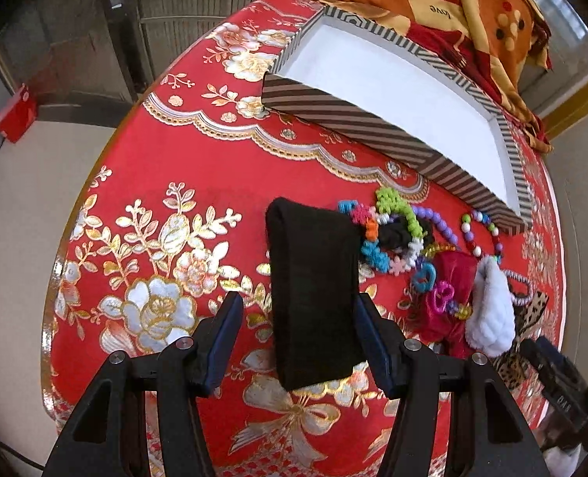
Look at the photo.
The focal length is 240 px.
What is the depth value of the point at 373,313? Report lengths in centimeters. I'd say 9.9 cm.
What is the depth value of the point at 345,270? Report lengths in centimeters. I'd say 12.6 cm.
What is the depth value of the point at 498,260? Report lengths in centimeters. I'd say 18.9 cm.
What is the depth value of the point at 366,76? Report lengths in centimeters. I'd say 22.0 cm.
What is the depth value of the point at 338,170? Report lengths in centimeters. I'd say 17.8 cm.
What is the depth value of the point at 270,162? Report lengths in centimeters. I'd say 16.8 cm.
